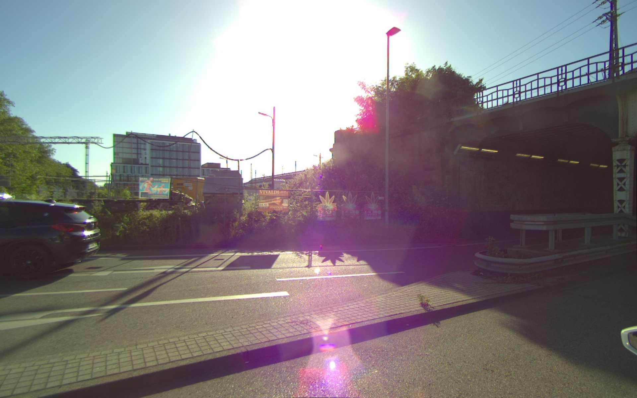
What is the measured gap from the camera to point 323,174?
20.2 m

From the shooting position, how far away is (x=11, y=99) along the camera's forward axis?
53.2 m

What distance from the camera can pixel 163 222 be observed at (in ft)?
39.0

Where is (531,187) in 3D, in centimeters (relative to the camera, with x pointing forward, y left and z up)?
(2000, -1288, 81)

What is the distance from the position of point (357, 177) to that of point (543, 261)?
10892 mm

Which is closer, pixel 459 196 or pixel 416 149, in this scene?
pixel 459 196

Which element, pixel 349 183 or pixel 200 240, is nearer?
pixel 200 240

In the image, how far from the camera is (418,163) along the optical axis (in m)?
17.3

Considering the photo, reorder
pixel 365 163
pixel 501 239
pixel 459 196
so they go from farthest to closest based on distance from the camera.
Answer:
pixel 365 163
pixel 459 196
pixel 501 239

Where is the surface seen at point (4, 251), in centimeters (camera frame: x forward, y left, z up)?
(629, 610, -93)

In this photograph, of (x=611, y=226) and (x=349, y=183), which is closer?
(x=611, y=226)

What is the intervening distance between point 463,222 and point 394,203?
3.63 m

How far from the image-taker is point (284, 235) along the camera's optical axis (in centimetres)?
1235

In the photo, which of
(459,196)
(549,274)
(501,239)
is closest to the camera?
(549,274)

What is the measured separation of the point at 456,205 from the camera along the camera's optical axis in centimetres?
1619

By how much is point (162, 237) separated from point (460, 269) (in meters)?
9.52

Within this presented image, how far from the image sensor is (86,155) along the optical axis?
26.4 metres

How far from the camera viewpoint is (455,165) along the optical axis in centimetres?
1607

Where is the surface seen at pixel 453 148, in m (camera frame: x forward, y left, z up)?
(15.64, -6.36, 2.43)

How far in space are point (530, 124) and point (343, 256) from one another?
10.0m

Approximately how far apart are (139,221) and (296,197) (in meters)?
7.11

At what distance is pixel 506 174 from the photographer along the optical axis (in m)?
18.5

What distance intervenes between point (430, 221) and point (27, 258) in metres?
14.2
